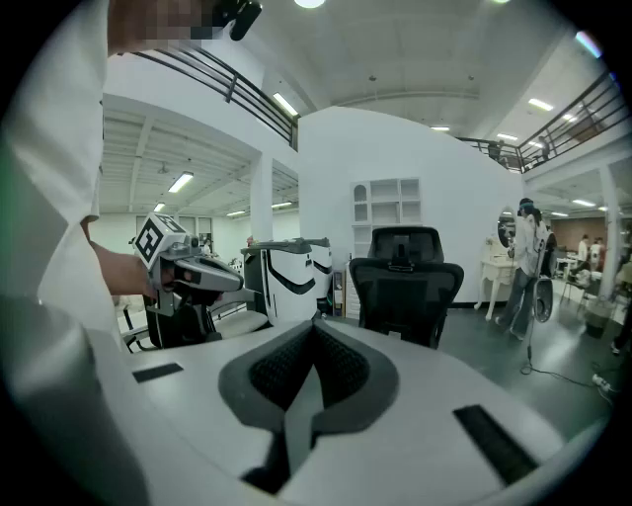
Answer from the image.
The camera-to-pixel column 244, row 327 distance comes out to three feet.
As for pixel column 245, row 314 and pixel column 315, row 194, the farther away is pixel column 315, row 194.
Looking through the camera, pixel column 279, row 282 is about four feet away.
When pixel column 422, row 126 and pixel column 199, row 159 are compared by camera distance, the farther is pixel column 199, row 159.
